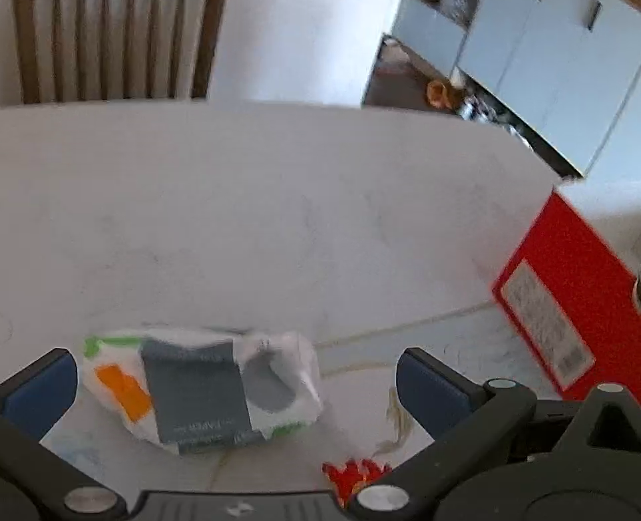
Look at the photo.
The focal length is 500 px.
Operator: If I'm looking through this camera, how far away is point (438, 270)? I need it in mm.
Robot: 401
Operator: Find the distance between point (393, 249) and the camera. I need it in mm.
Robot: 402
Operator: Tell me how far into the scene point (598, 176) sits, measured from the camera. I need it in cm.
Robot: 194.2
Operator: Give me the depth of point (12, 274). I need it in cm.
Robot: 27.8
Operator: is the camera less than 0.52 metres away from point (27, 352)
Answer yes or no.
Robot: Yes.
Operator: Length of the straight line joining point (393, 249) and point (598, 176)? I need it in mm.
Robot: 1973
